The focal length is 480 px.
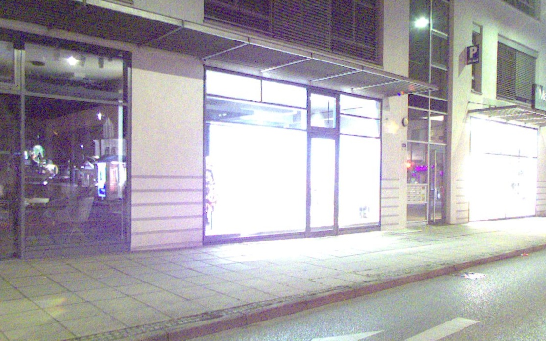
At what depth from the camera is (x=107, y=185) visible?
11.2 m

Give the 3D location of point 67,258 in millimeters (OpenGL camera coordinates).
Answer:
(-3241, -1335, -7332)

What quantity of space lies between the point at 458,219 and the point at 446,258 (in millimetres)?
8100

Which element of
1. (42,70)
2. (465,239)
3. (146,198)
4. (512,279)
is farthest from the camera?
(465,239)

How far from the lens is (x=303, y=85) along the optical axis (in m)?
11.6

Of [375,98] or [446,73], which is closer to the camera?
[375,98]

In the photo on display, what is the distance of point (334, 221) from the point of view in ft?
40.7

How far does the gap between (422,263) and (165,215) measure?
15.3 feet

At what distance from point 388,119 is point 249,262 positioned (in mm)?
7505

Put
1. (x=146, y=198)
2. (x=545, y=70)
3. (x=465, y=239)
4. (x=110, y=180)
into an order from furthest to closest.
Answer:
(x=545, y=70), (x=465, y=239), (x=110, y=180), (x=146, y=198)

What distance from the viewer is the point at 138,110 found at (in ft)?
28.3

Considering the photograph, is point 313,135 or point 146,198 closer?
point 146,198

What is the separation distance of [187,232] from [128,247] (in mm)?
1284

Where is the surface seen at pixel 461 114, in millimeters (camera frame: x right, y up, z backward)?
(6172, 1774, -16730)

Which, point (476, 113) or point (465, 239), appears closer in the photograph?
point (465, 239)

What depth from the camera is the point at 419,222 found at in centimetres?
1531

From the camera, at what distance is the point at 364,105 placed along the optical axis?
50.2 feet

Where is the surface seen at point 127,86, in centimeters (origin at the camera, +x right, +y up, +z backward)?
(-258, 143, -844)

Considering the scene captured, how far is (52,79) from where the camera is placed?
1100 cm

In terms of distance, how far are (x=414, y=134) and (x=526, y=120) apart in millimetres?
5980

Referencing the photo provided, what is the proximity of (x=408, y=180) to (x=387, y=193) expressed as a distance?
3.54 feet

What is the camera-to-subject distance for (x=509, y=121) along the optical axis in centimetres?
1945

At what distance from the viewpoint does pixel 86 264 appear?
23.1ft
